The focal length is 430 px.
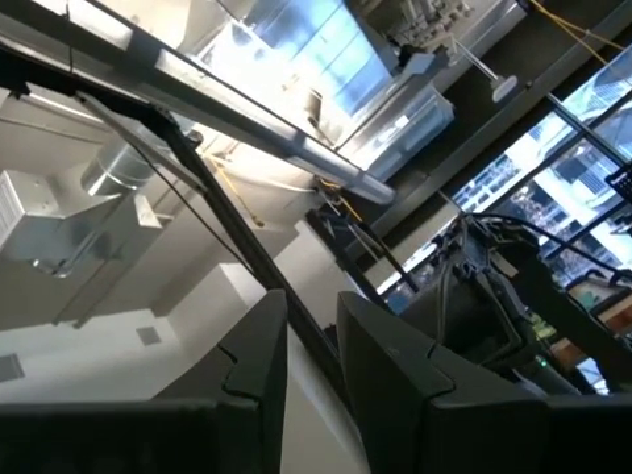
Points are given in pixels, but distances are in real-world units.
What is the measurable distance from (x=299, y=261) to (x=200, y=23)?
2420mm

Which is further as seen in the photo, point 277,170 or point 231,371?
point 277,170

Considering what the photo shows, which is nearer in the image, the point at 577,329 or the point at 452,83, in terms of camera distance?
the point at 577,329

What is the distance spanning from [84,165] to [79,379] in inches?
69.96

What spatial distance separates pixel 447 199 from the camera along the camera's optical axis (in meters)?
4.729

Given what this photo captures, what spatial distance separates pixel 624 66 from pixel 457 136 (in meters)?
1.482

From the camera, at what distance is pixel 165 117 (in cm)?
91.2

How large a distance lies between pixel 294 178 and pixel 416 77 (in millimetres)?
1390

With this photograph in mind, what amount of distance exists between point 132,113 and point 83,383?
3.130 m

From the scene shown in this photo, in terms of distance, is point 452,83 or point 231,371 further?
point 452,83

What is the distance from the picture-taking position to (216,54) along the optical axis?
2.128 m

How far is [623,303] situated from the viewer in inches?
59.77

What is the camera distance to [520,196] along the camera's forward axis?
442.5 cm

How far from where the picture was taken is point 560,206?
4.256 metres

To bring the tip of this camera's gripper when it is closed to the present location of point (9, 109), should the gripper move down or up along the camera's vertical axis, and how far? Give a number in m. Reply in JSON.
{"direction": "up", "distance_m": 0.658}

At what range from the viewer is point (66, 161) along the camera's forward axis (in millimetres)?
2424

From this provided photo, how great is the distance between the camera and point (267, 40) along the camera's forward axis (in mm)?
2262

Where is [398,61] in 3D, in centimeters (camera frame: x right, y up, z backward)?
(67.5, 145.8, -359.2)

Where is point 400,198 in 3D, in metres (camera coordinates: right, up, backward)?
(0.929, 0.432, -4.828)

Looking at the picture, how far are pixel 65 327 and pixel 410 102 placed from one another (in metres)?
3.511

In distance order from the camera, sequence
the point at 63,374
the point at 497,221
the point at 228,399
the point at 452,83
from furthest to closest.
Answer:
the point at 452,83
the point at 63,374
the point at 497,221
the point at 228,399

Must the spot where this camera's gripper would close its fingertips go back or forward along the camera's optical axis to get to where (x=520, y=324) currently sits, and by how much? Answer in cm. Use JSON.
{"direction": "forward", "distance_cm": 16.8}

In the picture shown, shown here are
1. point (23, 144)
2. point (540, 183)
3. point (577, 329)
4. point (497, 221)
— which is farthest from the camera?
point (540, 183)

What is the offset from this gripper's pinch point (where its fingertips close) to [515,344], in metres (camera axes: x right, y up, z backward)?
(0.118, -0.046, -0.157)

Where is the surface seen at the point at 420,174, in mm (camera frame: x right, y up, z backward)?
(1131, 684, -4767)

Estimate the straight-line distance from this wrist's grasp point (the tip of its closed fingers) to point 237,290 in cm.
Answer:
380.9

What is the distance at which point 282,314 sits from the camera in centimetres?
8.9
